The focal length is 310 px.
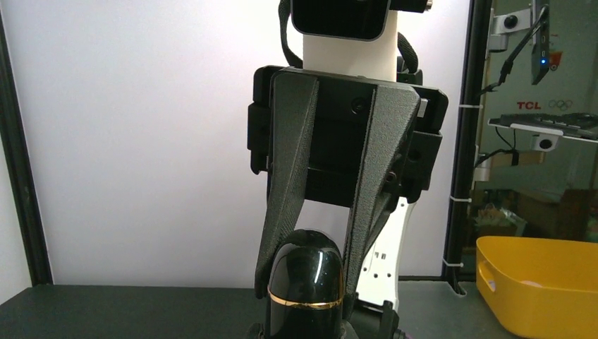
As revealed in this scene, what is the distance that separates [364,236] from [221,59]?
0.63 meters

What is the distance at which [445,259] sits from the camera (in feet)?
2.38

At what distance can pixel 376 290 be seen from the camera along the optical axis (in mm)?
416

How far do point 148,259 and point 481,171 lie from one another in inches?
31.37

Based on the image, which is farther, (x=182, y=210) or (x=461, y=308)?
(x=182, y=210)

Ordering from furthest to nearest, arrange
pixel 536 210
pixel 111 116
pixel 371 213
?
pixel 536 210
pixel 111 116
pixel 371 213

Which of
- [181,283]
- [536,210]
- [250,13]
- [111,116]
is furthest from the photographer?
[536,210]

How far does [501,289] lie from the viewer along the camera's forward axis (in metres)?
0.56

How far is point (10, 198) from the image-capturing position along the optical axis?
69.1 cm

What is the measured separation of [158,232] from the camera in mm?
732

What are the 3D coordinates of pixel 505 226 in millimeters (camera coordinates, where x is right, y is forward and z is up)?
(1777, 2652, -473)

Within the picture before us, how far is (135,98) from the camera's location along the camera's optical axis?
67.0cm

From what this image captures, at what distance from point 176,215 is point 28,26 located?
0.50 meters

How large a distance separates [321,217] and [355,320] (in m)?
0.33

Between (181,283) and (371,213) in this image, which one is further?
(181,283)

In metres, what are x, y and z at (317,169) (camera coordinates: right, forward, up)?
(0.008, 0.162, 0.001)

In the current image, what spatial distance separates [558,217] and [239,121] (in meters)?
2.96

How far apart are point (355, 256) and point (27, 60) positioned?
86.8 cm

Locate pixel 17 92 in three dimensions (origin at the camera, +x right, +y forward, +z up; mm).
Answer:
(-628, 672, 175)

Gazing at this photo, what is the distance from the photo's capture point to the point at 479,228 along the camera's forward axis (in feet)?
8.82

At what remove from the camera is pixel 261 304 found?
2.187 ft

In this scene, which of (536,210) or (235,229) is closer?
(235,229)

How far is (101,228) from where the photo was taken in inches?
28.89
